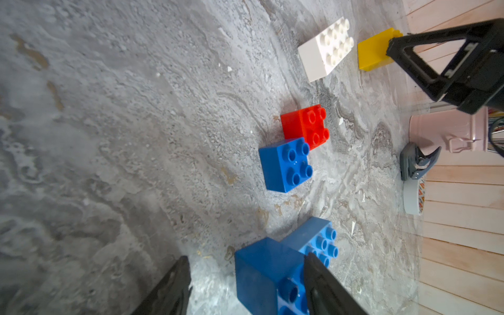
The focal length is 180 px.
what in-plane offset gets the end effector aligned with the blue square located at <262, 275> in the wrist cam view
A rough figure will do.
right by 0.01 m, then down by 0.01 m

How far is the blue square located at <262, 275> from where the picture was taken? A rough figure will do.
0.10 m

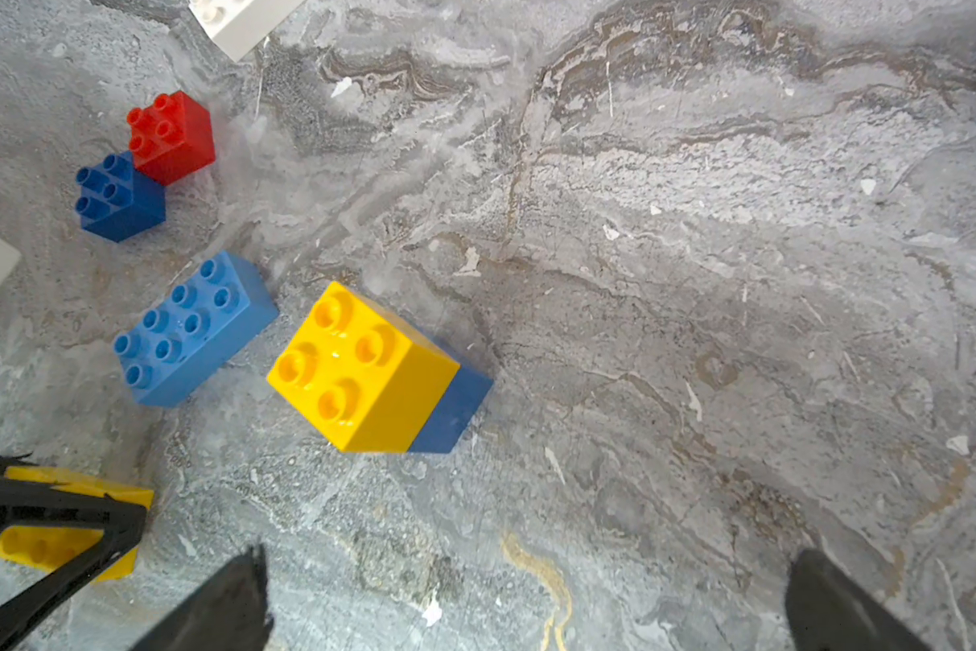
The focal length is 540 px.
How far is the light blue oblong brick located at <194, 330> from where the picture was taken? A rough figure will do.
0.23 m

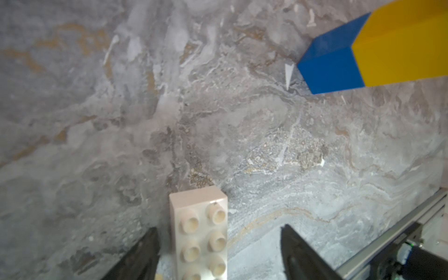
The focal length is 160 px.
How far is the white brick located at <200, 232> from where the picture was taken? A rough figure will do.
0.09 m

